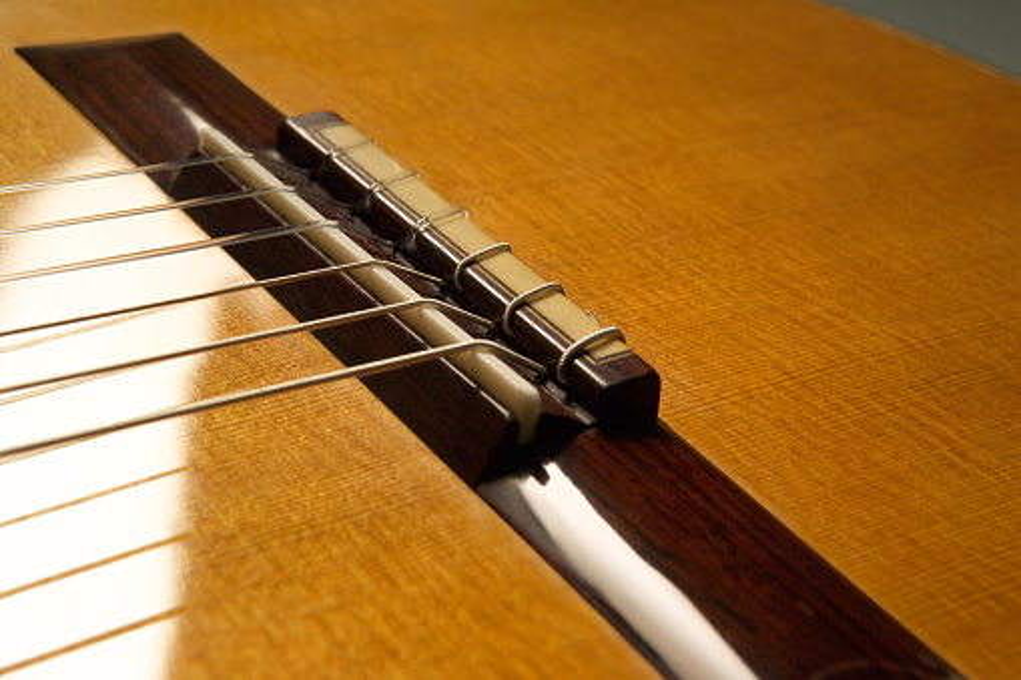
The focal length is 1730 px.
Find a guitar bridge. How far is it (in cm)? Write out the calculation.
Pixel: (364, 229)
Edges: (27, 49), (634, 428)
Size in the image = sqrt((634 - 27)^2 + (428 - 49)^2) = 716 px
Physical size: about 11.2 cm
Distance = focal length * physical size / size in the image = 1730 * 11.2 / 716 = 27.1 cm
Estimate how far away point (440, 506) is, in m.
0.231
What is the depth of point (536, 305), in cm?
25.8
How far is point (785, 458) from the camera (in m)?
0.246
